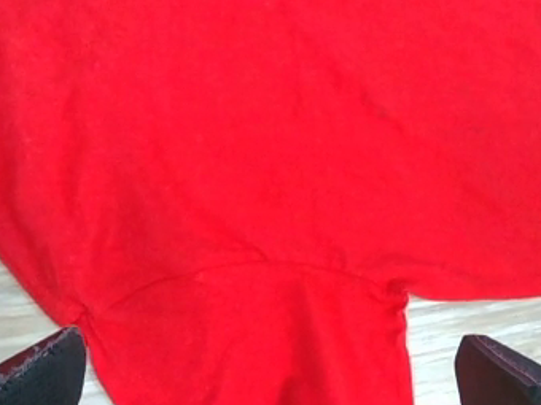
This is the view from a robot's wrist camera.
1. remaining gripper advance to the red cloth located at column 236, row 116?
(A) 35.8 cm
(B) 21.2 cm
B
2. How far left or right of the fingertips is the red cloth located at column 236, row 116?
(A) left: 2.5 cm
(B) right: 2.5 cm
A
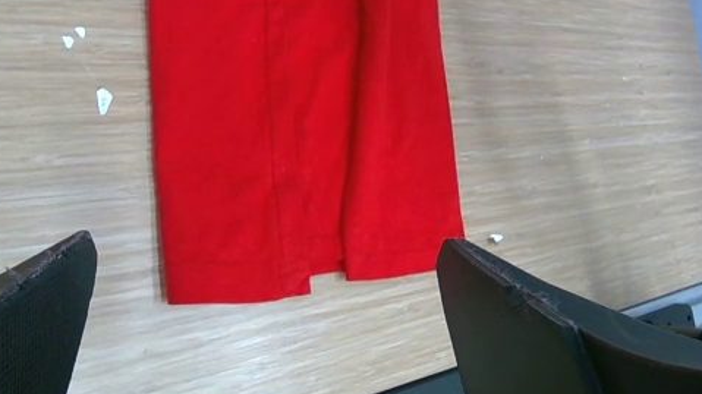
3. remaining gripper advance to the red cloth located at column 304, row 154?
(A) 11.5 cm
(B) 19.5 cm
B
4. How far left or right of the fingertips is the red cloth located at column 304, row 154 in cm?
right: 1.9 cm
